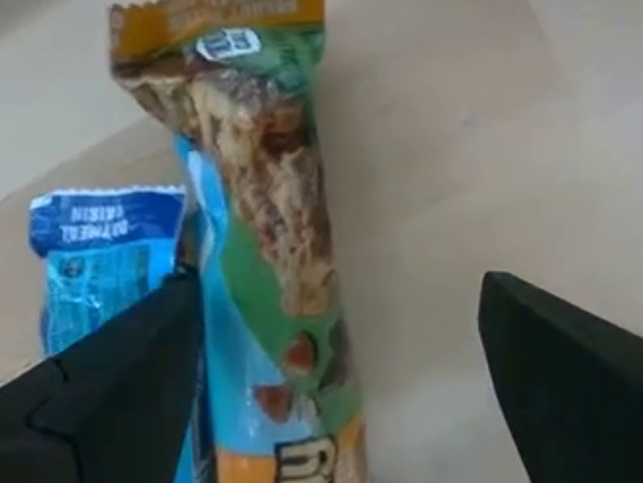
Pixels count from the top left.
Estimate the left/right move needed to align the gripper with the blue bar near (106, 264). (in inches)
left: 1.8
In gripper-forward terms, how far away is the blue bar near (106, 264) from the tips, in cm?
1.3
